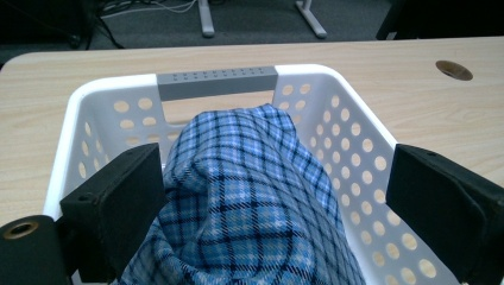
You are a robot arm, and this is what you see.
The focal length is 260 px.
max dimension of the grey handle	7.9 centimeters
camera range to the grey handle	16.9 centimeters
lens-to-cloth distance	9.0 centimeters
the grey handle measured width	1.5 centimeters
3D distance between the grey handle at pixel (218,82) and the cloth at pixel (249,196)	10.0 centimeters
